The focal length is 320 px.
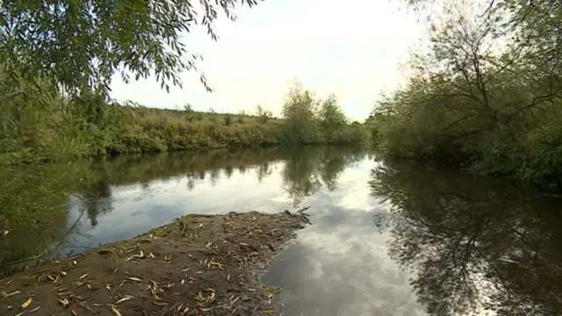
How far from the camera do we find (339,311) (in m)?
3.48

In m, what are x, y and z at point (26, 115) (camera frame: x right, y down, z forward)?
(-2.36, -0.40, 2.96)

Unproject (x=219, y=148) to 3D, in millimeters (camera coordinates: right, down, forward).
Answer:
(-6278, -948, 32719)

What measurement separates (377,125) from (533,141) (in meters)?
19.9

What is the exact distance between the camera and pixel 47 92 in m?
2.76

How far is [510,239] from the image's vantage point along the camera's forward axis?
5.93 m

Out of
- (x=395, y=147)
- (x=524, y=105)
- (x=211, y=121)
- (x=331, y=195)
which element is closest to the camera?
(x=331, y=195)

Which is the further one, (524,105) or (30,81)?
(524,105)

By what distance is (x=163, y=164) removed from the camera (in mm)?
18375

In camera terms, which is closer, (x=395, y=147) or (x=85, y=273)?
(x=85, y=273)

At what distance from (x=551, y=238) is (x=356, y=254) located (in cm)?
385

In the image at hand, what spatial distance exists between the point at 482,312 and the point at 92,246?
5.74m

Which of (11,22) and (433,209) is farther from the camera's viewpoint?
(433,209)

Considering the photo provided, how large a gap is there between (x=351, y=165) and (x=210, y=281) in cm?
1771

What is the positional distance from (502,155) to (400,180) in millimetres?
3982

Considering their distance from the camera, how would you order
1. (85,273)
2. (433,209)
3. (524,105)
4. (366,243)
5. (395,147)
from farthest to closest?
(395,147)
(524,105)
(433,209)
(366,243)
(85,273)

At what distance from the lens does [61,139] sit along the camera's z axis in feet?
12.8

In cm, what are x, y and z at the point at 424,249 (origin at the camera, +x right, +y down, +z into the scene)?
(248, 158, 548)

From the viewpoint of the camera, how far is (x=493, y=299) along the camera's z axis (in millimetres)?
3707

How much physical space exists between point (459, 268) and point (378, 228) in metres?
2.23

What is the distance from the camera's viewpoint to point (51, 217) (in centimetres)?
641

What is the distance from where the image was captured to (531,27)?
25.1 ft

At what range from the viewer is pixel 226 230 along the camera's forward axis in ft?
18.2
